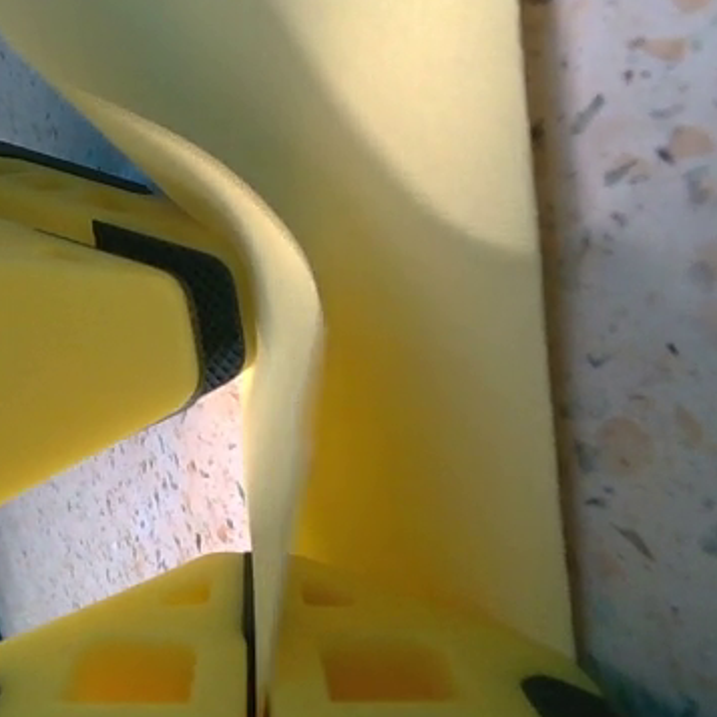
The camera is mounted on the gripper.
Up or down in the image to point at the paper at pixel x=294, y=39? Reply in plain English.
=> Direction: up.
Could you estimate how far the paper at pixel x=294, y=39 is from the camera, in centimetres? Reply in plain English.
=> Maybe 8.6 cm.
